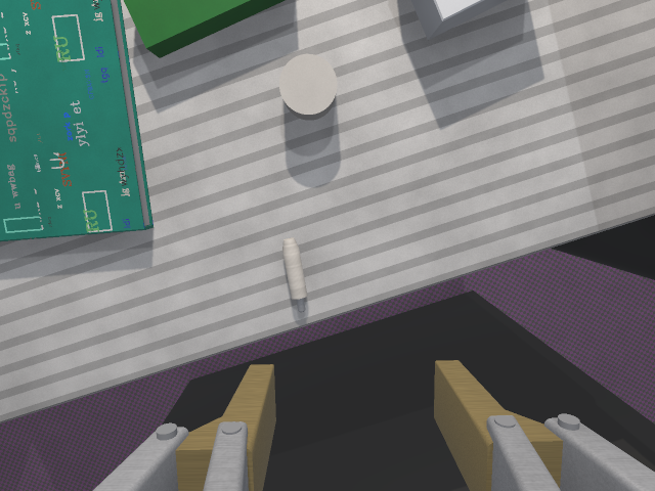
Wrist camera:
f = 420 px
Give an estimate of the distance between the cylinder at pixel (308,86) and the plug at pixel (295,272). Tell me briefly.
roughly 121 mm
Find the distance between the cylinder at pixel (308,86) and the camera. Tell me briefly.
The cylinder at pixel (308,86) sits about 256 mm away.
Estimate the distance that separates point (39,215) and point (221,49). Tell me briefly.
~162 mm
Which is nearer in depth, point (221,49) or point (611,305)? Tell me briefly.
Looks like point (221,49).
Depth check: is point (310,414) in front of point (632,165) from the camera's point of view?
No.
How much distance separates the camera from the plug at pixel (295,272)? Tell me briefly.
Maybe 288 mm.
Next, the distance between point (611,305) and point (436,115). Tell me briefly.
Roughly 1121 mm.
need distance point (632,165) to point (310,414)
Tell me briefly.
Around 659 mm, point to point.
